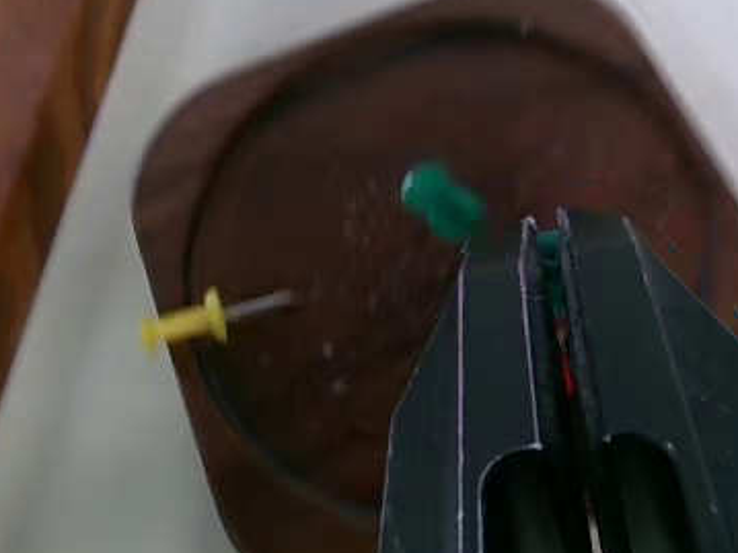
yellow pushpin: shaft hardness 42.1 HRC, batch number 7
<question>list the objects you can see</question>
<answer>A yellow pushpin, a green pushpin, a dark brown wooden board or tray with rounded corners, and black gripper jaws.</answer>
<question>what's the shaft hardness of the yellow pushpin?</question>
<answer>42.1 HRC</answer>
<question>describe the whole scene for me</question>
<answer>A black gripper reaches in from the lower right over a dark brown wooden piece with a circular groove. A yellow pushpin lies on its side near the left edge, and a green one sits near the gripper's tip. The view is a bit blurry, with a pale surface around the wood.</answer>
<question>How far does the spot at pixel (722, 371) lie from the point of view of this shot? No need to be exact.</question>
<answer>around 7 cm</answer>
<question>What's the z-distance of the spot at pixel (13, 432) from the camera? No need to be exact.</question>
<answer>around 13 cm</answer>
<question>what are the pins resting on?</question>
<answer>dark brown wooden board or tray</answer>
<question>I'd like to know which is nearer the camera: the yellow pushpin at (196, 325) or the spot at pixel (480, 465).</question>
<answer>the spot at pixel (480, 465)</answer>
